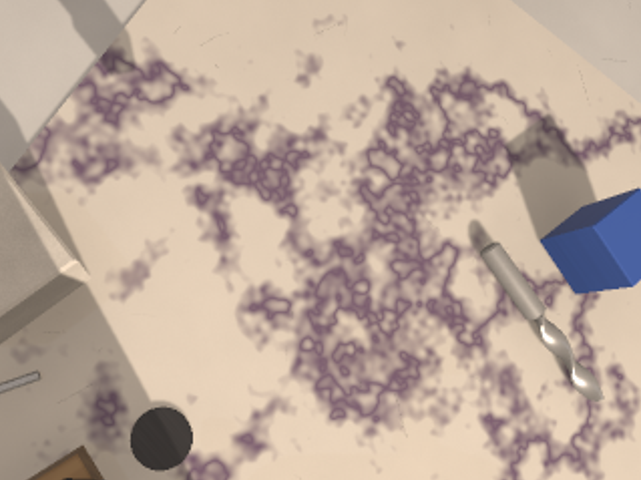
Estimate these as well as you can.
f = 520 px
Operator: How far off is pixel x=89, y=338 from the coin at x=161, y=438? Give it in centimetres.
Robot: 4.9
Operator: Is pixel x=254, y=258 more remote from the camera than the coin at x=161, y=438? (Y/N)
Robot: Y.
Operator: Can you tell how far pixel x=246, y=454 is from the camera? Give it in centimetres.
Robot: 20.2
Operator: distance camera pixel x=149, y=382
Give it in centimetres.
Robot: 19.5
